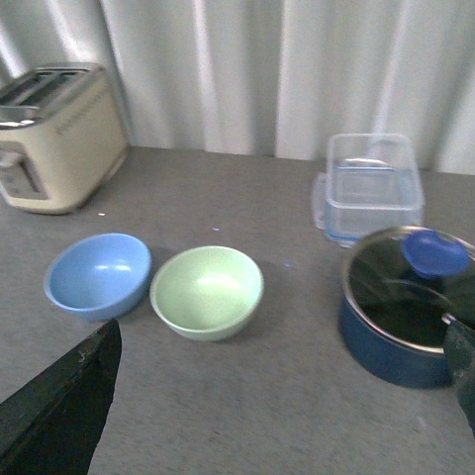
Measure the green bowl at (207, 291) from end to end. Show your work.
True size: about 13.1 cm
Edges: (150, 293), (261, 293)
Apparent size = 261 - 150 = 111 px
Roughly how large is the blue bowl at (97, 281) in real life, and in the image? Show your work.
True size: about 13.0 cm
Edges: (46, 277), (148, 277)
Apparent size = 148 - 46 = 102 px
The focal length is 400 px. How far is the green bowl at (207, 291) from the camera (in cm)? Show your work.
Depth = focal length * true size / apparent size = 400 * 13.1 / 111 = 47.2 cm
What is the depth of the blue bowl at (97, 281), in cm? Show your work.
Depth = focal length * true size / apparent size = 400 * 13.0 / 102 = 51.0 cm
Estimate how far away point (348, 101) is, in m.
0.66
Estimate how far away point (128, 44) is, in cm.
65.2
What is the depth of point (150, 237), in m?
0.62
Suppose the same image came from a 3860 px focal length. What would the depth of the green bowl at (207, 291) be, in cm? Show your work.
Depth = focal length * true size / apparent size = 3860 * 13.1 / 111 = 455.5 cm
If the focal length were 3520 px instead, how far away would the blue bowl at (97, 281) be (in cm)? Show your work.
Depth = focal length * true size / apparent size = 3520 * 13.0 / 102 = 448.6 cm
